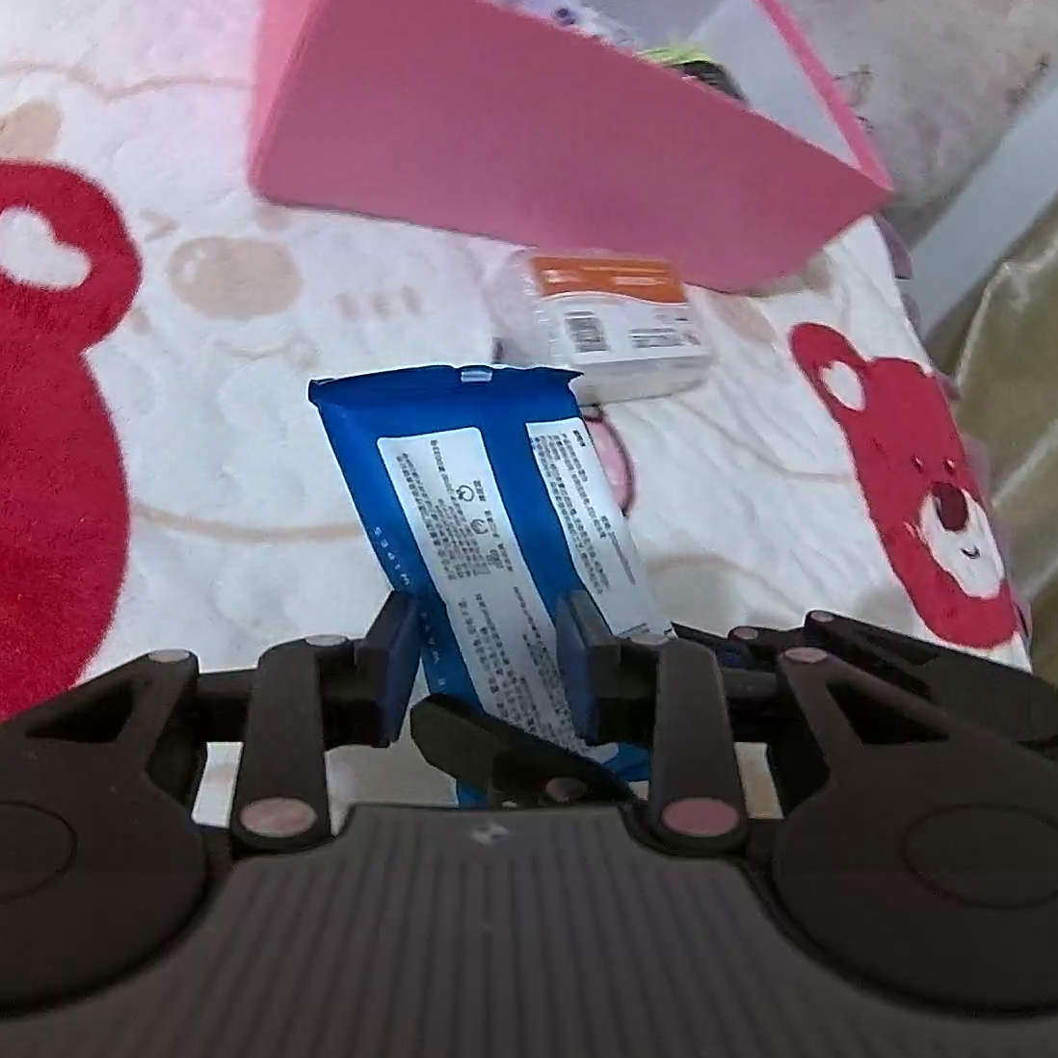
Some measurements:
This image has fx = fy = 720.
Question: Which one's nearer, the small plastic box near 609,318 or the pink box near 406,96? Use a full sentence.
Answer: Between the small plastic box near 609,318 and the pink box near 406,96, the one more in the foreground is the pink box.

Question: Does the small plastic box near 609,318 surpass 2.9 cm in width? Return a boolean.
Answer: true

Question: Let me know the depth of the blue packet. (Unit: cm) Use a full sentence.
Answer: Looking through the camera, the blue packet is about 17.9 cm away.

